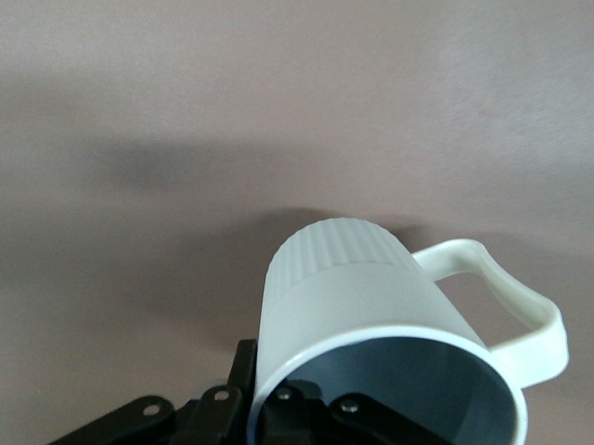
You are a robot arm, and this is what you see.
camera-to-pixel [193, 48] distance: 233 mm.
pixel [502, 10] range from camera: 211 mm.
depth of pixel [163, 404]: 112 mm.
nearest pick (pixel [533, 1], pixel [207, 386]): Pixel [533, 1].
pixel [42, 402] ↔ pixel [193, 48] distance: 286 mm.
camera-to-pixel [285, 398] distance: 115 mm.
